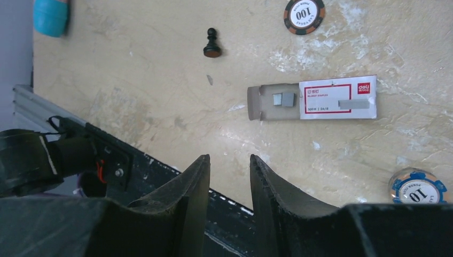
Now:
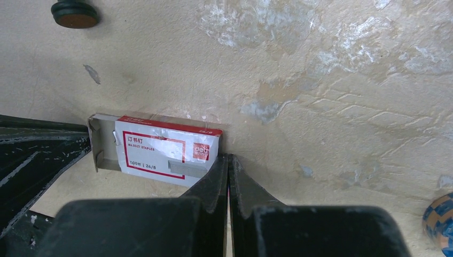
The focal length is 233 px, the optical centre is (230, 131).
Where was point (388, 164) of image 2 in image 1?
[365, 144]
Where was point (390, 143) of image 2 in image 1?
[366, 131]
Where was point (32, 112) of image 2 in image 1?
[172, 97]
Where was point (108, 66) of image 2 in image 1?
[218, 76]
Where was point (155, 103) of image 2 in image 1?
[238, 97]
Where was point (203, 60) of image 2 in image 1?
[267, 77]
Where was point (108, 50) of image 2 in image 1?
[221, 68]
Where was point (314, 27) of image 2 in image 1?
[325, 65]
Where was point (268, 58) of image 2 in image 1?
[300, 78]
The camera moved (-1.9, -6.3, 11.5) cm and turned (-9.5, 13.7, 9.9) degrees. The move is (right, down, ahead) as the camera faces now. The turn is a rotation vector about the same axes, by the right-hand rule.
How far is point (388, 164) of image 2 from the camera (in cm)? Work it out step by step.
Same point in image 1: (365, 144)
Lens distortion: small
With the camera's turn undone = (365, 144) rotated by (9.5, -13.7, -9.9) degrees = (297, 89)
Shift in x = 297 − 388 = -91 px
Pixels from centre = 297 − 230 = 67 px
Depth = (focal length × move right − pixels from centre × move ahead) ÷ shift = (233 × (-1.9) − 67 × 11.5) ÷ (-91) = (-442.7 − 770.5) ÷ (-91) = -1213.2 ÷ (-91) = 13.3 cm
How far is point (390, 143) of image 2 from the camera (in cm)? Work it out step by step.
Same point in image 1: (366, 131)
Lens distortion: small
With the camera's turn undone = (366, 131) rotated by (9.5, -13.7, -9.9) degrees = (296, 77)
Shift in x = 296 − 390 = -94 px
Pixels from centre = 296 − 230 = 66 px
Depth = (focal length × move right − pixels from centre × move ahead) ÷ shift = (233 × (-1.9) − 66 × 11.5) ÷ (-94) = (-442.7 − 759) ÷ (-94) = -1201.7 ÷ (-94) = 12.8 cm
